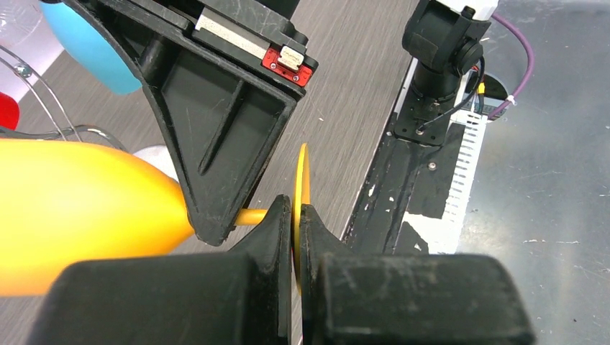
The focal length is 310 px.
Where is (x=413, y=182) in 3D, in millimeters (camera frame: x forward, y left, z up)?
(423, -147, -12)

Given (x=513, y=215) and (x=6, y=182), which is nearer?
(x=6, y=182)

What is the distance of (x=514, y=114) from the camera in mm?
438

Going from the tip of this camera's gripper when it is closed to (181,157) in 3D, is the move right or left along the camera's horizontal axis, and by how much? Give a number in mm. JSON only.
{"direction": "left", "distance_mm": 53}

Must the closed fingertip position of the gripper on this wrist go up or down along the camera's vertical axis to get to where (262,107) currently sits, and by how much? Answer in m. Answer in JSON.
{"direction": "up", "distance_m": 0.048}

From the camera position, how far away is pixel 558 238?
1.192 feet

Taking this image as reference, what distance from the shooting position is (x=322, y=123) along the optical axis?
486mm

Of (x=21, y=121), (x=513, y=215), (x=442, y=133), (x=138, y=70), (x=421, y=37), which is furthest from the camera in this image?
(x=21, y=121)

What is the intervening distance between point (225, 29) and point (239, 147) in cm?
4.9

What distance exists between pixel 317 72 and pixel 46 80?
574 millimetres

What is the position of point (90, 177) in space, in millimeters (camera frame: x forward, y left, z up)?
(142, 98, -2)

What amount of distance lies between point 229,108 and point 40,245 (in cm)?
10.2

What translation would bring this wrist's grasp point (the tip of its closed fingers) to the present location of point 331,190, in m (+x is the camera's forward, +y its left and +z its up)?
(0.290, -0.041, -0.005)

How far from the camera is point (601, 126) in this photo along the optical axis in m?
0.41

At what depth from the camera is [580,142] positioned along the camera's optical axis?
1.331ft

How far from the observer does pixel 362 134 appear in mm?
468

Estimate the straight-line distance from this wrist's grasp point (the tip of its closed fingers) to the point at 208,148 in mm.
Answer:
51

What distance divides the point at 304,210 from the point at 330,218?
0.30m

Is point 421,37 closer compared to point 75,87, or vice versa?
point 421,37

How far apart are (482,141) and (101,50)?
0.46 metres

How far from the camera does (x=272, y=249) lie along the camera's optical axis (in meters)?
0.09

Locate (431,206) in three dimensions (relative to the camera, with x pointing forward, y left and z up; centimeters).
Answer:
(40.4, -16.4, -4.3)

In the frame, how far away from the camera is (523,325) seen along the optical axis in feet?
0.10

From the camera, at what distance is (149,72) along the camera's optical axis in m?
0.13

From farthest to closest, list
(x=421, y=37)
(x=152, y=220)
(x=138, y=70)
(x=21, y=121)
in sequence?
(x=21, y=121) → (x=421, y=37) → (x=152, y=220) → (x=138, y=70)

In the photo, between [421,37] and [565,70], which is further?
[565,70]

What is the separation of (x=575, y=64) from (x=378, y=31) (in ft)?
0.98
